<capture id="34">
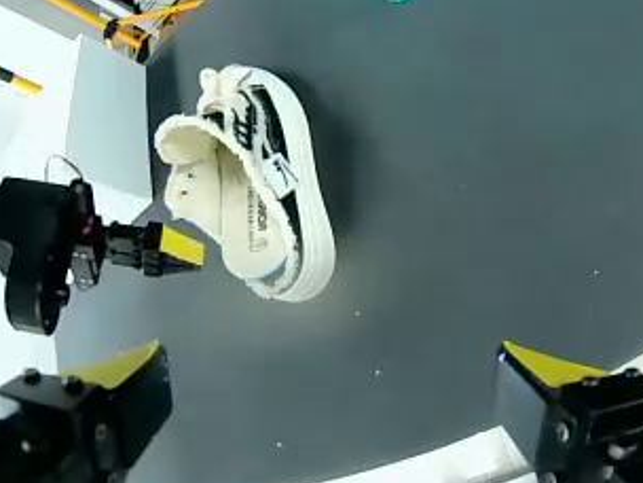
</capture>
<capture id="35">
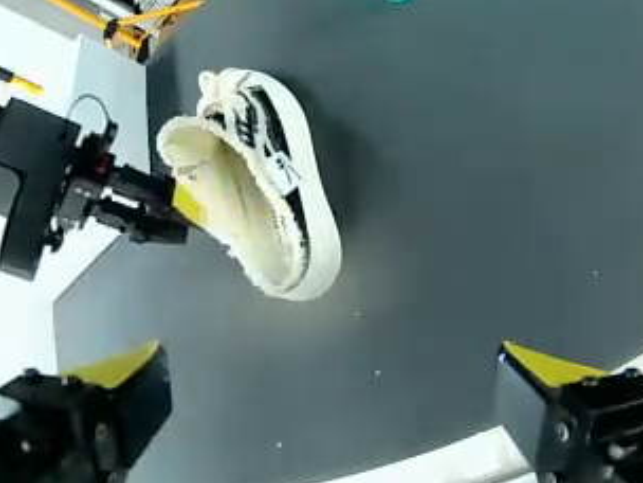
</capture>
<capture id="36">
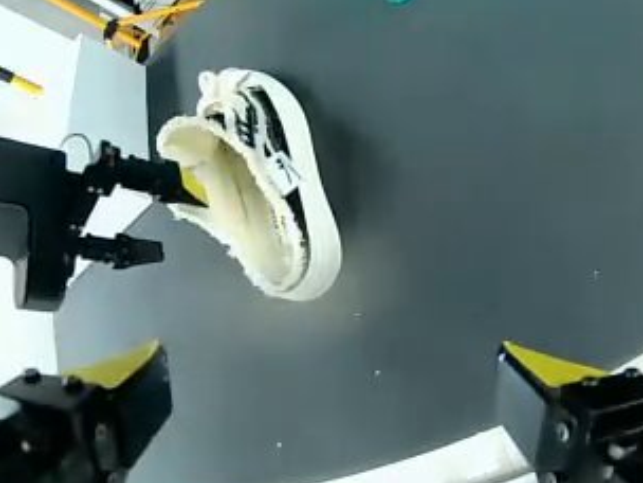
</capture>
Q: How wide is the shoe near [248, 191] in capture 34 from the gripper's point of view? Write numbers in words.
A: thirteen centimetres
